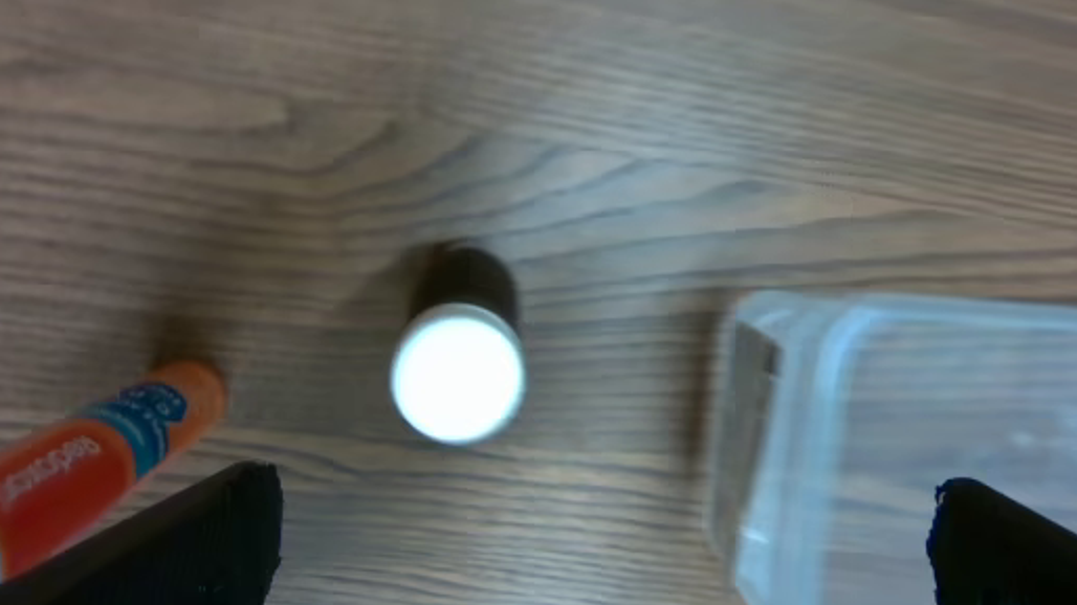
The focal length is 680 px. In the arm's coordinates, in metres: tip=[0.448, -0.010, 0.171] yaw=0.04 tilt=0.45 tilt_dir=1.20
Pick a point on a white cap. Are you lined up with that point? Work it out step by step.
White cap: pixel (459, 371)
Spot straight below the gripper: (516, 329)
Offset right in the image ≈ -0.020 m
Offset up in the image ≈ 0.007 m, after correcting for the viewing angle (in raw pixels, the point is below the landing spot)
Image right, in the arm's axes = (cos(yaw), sin(yaw)) = (cos(0.04), sin(0.04)) = (0.999, 0.040)
Image up, in the arm's axes = (-sin(yaw), cos(yaw)) = (-0.040, 0.999)
Move = offset right × image right + offset up × image up = -0.020 × (0.999, 0.040) + 0.007 × (-0.040, 0.999) = (-0.020, 0.006) m
New position = tip + move = (0.448, -0.010) + (-0.020, 0.006) = (0.428, -0.004) m
Distance to move = √((-0.020)² + 0.006²) = 0.021 m
Lined up (within 0.02 m)? 0.021 ≥ 0.02, so no
